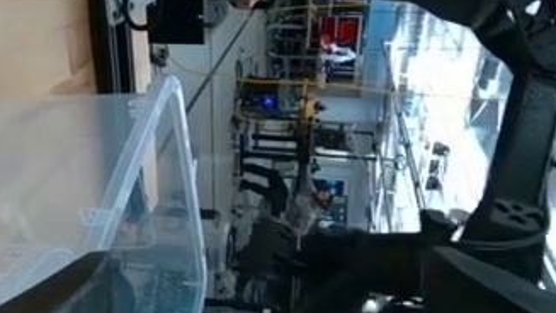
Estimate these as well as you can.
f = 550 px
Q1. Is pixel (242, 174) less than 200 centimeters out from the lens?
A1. no

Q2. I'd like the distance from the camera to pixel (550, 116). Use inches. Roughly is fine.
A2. about 20 inches

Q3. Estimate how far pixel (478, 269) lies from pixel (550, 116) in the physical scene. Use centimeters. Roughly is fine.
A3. about 46 centimeters

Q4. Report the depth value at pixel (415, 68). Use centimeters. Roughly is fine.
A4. about 511 centimeters

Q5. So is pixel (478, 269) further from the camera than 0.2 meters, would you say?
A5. no

